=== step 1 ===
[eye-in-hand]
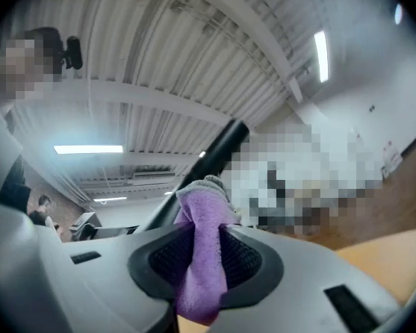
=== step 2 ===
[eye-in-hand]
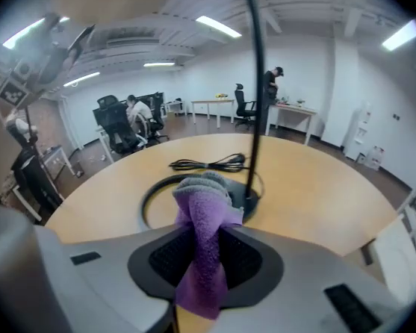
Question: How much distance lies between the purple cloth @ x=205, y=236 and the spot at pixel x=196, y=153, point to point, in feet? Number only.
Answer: 1.0

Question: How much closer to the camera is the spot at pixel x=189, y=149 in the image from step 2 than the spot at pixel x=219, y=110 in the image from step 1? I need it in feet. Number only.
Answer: 6.5

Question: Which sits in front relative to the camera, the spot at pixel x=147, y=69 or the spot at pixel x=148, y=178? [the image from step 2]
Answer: spot at pixel x=148, y=178

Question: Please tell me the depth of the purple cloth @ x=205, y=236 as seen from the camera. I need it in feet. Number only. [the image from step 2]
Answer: 0.3

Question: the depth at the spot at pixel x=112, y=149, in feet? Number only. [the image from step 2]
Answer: 4.4

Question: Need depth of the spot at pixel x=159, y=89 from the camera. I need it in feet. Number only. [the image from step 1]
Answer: 5.1

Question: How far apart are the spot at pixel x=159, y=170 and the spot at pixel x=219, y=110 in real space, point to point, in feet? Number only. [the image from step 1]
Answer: 9.2

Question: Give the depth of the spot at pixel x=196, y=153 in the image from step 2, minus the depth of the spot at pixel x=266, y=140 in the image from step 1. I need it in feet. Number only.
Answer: -9.3

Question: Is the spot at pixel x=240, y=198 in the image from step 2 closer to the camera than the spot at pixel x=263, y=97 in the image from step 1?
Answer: yes

